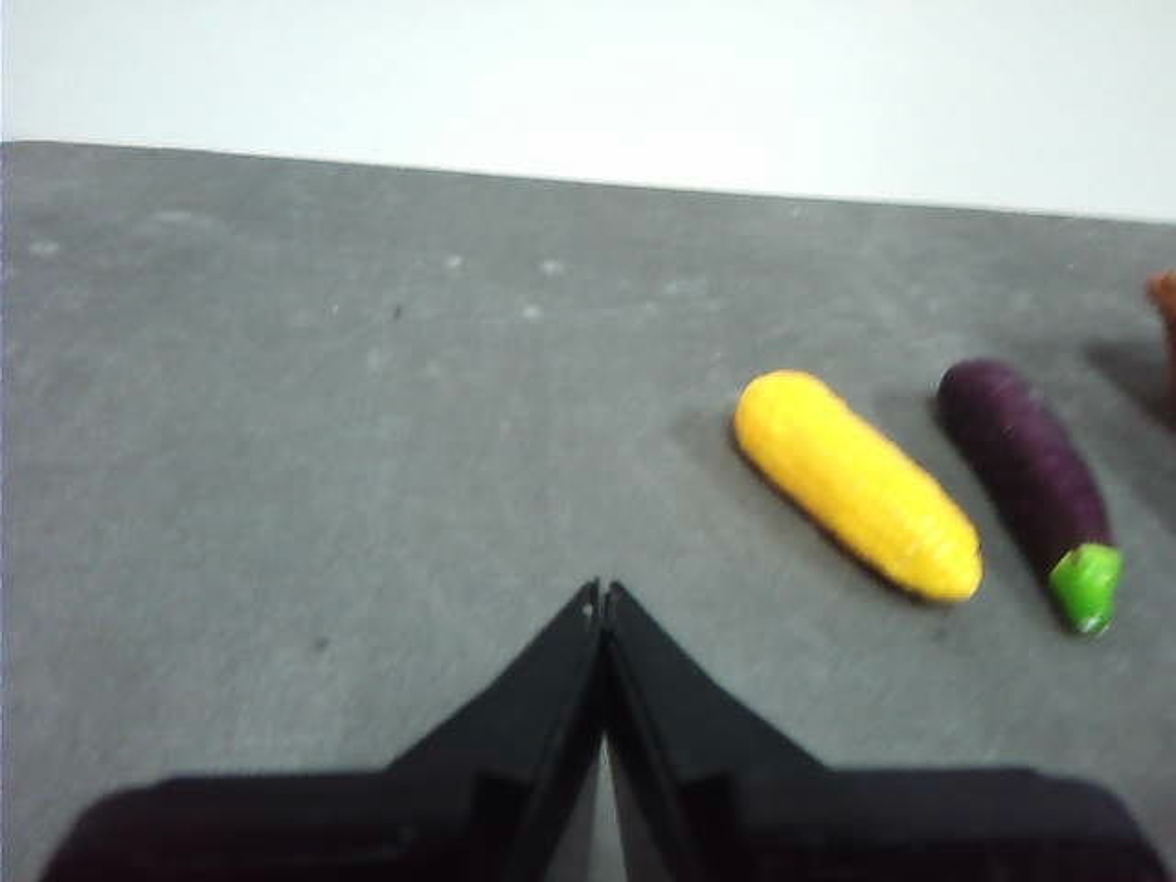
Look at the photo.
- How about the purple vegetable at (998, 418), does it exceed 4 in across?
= No.
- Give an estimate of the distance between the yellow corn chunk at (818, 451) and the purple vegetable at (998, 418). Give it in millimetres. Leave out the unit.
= 106
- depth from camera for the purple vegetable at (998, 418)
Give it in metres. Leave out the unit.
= 0.39
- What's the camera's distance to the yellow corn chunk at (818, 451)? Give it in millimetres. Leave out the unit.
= 344
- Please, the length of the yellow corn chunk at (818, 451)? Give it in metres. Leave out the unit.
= 0.13
